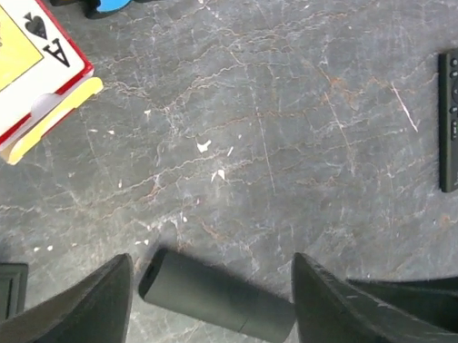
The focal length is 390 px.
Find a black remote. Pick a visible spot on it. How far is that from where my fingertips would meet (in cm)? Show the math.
Where the fingertips would meet: at (211, 263), depth ≈ 14.9 cm
Black remote: at (452, 58), depth ≈ 38.6 cm
Forward = object depth − fingertip depth = 38.6 − 14.9 = 23.7 cm
Right of the fingertips ≈ 23.6 cm
Down from the fingertips ≈ -17.4 cm
Total distance = √(forward² + right² + down²) = √(23.7² + 23.6² + (-17.4)²) = 37.7 cm
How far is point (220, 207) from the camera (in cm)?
28.8
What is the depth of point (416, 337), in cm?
7.4
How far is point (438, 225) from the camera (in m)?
0.47
